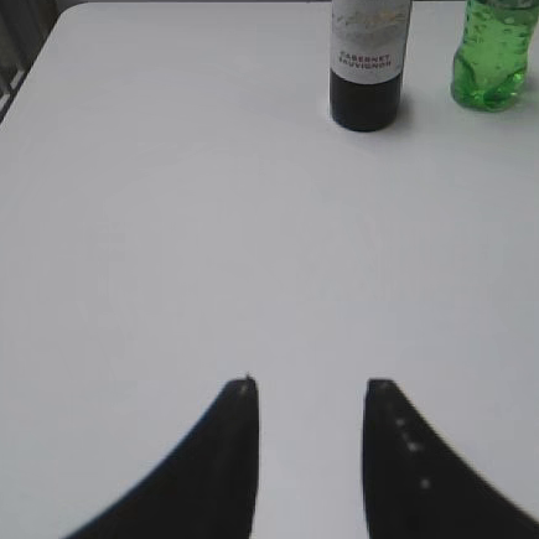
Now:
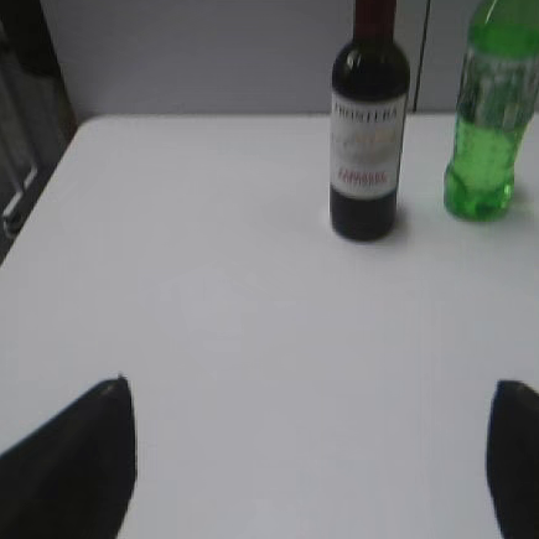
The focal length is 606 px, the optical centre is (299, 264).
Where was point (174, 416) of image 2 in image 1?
[171, 310]
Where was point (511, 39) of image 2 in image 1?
out of view
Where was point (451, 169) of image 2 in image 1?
[460, 54]
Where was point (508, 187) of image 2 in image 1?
[520, 74]
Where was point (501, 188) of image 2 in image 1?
[512, 75]
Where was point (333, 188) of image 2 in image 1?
[334, 73]
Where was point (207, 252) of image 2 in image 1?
[201, 145]
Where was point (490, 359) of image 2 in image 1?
[494, 252]
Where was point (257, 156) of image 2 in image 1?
[252, 43]
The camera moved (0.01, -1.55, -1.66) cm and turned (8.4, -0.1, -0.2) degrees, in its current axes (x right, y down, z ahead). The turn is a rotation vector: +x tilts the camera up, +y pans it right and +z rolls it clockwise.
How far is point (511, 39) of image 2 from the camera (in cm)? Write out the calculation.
In image 1: out of view, so can't triangulate
Estimated depth ≈ 48.0 cm
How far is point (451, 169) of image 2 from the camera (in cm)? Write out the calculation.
In image 1: (460, 54)
Lens distortion: small
Corrected for the turn = (460, 54) rotated by (-8.4, 0.1, 0.2) degrees = (455, 150)
Shift in y = 150 − 169 = -19 px
Pixels from centre = 150 − 264 = -114 px
Depth = (focal length × move down − pixels from centre × move ahead) / shift = (606 × (-1.55) − (-114) × (-1.66)) / (-19) = (-939.3 − 189.24) / (-19) = -1128.54 / (-19) = 59.4 cm
